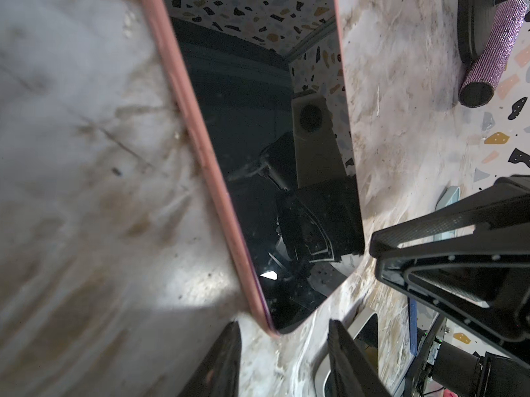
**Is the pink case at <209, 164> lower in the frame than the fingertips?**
No.

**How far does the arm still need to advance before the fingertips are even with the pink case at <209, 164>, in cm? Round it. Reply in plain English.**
The forward offset of the pink case at <209, 164> from the gripper's fingertips along the gripper's pointing direction is 1 centimeter.

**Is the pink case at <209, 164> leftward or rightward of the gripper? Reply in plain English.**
The lateral correction needed for the pink case at <209, 164> is to the left.

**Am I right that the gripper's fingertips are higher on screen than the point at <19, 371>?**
Yes.

